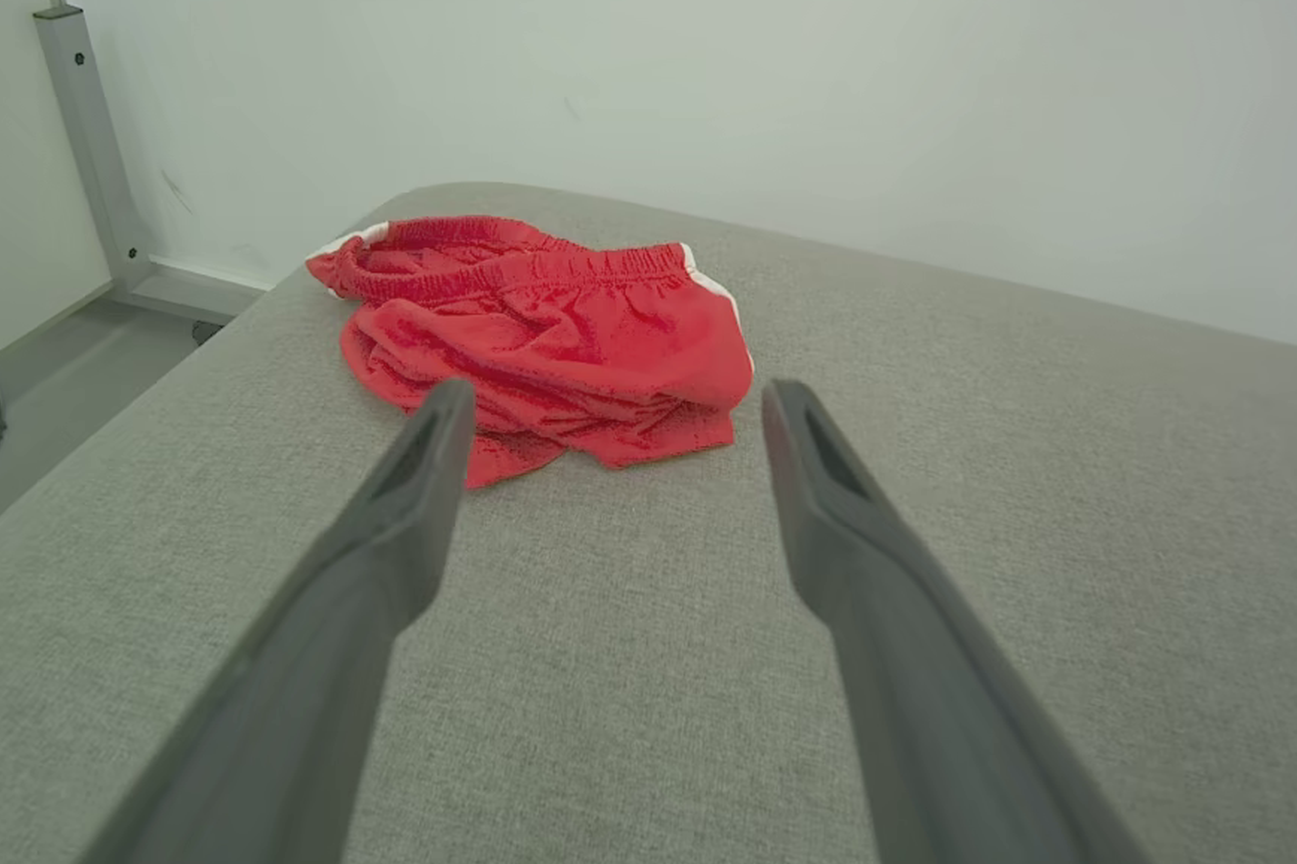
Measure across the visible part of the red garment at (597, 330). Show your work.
Real span ~ 16.6 cm
Edge pixels: (349, 366), (735, 311)
Span in the image = sqrt((735 - 349)**2 + (366 - 311)**2) = 390 px
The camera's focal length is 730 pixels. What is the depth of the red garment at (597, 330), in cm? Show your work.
Depth = focal length * real span / span in the image = 730 * 16.6 / 390 = 31.1 cm
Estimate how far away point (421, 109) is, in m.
0.703
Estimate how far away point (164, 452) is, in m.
0.294
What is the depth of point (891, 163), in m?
0.623
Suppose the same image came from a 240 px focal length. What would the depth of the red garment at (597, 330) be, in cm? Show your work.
Depth = focal length * real span / span in the image = 240 * 16.6 / 390 = 10.2 cm
